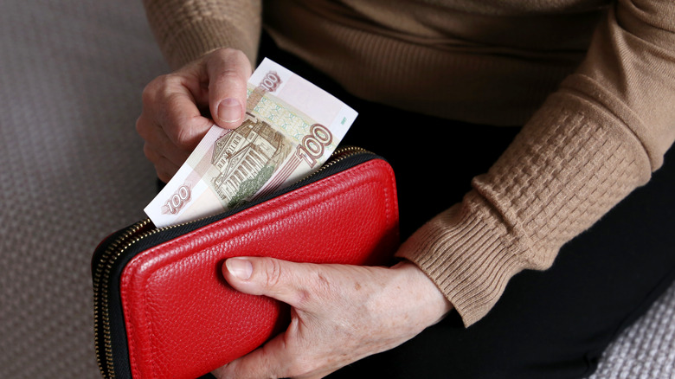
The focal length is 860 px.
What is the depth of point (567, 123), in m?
0.55
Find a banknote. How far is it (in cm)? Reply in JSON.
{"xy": [256, 148], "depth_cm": 54.0}
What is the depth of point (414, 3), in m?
0.62
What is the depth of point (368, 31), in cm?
65.2
